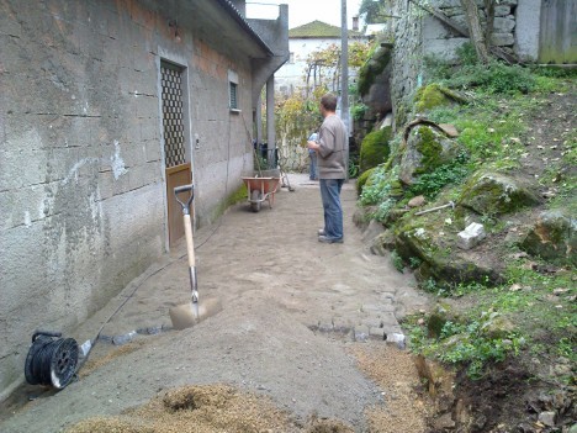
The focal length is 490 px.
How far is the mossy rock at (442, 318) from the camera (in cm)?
352.7
